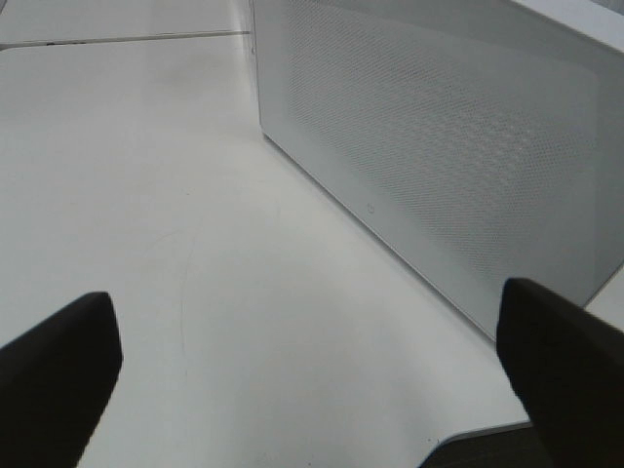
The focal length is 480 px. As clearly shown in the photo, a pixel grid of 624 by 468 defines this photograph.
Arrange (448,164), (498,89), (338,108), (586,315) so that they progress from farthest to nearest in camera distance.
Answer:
1. (338,108)
2. (448,164)
3. (498,89)
4. (586,315)

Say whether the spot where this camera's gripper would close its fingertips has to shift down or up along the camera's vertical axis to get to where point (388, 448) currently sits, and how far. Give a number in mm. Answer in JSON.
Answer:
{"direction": "down", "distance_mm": 120}

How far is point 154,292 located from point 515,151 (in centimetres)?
28.1

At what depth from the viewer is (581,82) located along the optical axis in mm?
219

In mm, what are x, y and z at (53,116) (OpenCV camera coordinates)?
(-278, -104, 526)

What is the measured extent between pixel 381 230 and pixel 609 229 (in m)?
0.193

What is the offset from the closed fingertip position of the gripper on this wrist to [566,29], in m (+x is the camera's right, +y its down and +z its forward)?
(0.114, -0.113, 0.094)

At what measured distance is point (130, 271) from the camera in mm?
396

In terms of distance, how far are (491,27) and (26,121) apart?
1.578 ft

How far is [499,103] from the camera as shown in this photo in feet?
0.850

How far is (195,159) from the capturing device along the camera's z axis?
486 mm

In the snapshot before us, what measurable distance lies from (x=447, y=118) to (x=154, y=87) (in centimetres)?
38.9

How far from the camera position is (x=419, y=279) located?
396 millimetres

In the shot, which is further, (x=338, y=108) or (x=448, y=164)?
(x=338, y=108)

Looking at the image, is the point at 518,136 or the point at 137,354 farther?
the point at 137,354

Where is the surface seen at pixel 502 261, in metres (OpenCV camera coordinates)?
(0.124, 0.032, 0.311)

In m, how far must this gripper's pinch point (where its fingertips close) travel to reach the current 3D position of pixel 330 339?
0.248

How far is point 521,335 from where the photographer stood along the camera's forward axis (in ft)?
0.366

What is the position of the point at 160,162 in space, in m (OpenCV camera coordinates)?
(-0.150, -0.050, 0.482)

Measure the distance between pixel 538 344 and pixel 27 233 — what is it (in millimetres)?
431

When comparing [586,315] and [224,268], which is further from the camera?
[224,268]

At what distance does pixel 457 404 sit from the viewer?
0.331 metres

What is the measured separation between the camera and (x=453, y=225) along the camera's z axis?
33.3 cm

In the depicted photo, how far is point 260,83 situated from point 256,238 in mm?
151

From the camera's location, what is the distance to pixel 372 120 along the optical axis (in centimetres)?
35.1

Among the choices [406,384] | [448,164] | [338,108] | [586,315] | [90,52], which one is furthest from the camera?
[90,52]

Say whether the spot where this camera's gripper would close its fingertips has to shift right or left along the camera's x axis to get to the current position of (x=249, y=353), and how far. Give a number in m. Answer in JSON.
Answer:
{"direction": "left", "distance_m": 0.044}
